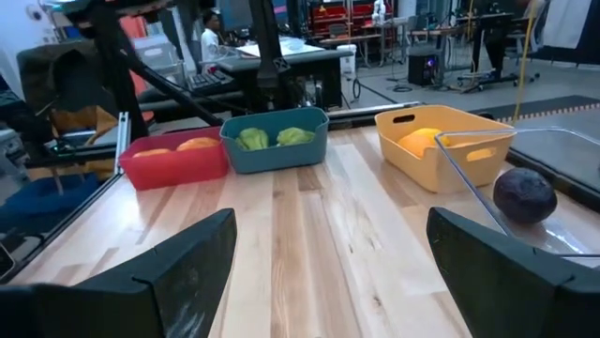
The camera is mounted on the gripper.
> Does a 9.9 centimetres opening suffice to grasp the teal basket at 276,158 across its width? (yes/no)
No.
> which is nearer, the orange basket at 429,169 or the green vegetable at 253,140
The orange basket.
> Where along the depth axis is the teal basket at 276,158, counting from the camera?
~56.3 centimetres.
